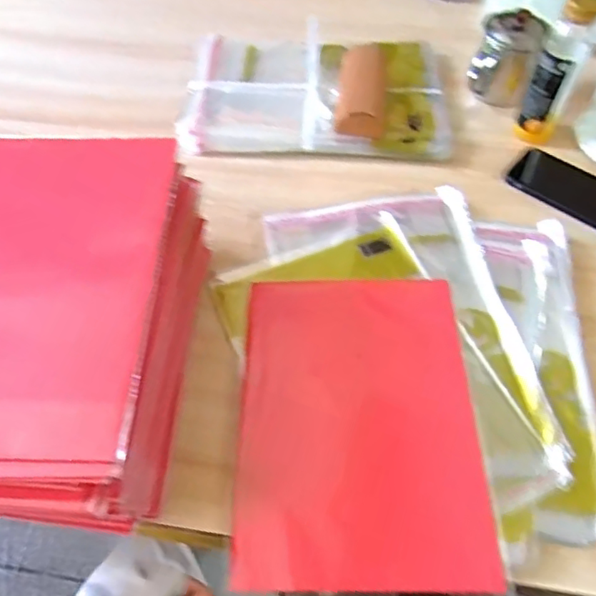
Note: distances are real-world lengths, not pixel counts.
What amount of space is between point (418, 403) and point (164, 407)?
23.3 cm

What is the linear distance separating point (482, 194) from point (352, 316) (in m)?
0.252

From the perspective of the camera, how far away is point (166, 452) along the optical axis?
1.600 feet

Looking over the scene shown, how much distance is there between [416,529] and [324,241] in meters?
0.310

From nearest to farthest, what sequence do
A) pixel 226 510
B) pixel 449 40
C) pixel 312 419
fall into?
1. pixel 226 510
2. pixel 312 419
3. pixel 449 40

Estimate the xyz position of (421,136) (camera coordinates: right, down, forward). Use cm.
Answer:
(15.8, -20.6, 72.8)

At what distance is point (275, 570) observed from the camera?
46.5 cm

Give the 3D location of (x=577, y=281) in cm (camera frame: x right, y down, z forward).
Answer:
(30.3, -1.7, 62.1)

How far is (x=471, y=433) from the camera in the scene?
515 mm

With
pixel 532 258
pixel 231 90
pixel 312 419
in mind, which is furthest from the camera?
pixel 231 90

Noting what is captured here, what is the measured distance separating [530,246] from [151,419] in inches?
17.12

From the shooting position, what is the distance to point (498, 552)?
45.4 centimetres

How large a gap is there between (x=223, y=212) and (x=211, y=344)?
168 millimetres

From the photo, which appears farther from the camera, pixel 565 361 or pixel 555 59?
pixel 555 59

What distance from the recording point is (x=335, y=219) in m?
0.662

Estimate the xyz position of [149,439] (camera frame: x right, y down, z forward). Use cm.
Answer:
(-12.1, 11.5, 46.8)

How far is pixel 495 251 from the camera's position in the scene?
62.8 cm

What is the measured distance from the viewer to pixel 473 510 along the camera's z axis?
19.08 inches

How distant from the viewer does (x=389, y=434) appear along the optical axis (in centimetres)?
53.5

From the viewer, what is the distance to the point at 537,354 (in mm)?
544

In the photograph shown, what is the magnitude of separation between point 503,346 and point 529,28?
1.446ft

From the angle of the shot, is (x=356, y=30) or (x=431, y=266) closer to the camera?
(x=431, y=266)
